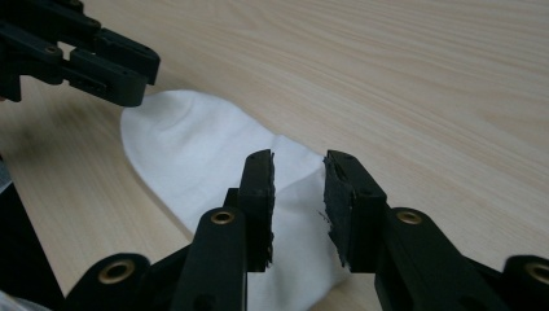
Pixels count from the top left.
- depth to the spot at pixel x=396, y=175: 6.3 in
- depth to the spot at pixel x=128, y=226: 6.9 in
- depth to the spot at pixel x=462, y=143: 6.5 in
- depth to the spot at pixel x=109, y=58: 7.3 in
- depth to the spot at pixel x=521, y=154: 6.1 in
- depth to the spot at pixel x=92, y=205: 7.5 in
